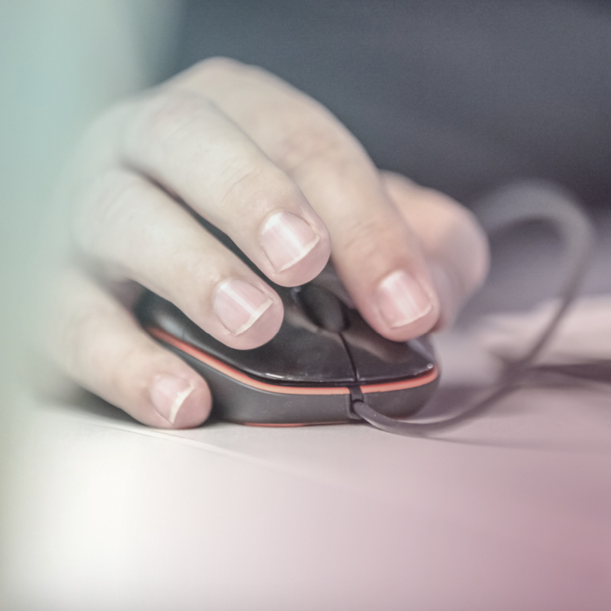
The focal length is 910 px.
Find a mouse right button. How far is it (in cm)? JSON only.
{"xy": [383, 353], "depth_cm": 20.5}
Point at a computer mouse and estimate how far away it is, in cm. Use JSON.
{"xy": [301, 364], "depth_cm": 19.6}
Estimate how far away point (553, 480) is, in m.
0.171
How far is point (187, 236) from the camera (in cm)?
21.2
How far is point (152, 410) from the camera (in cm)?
19.4
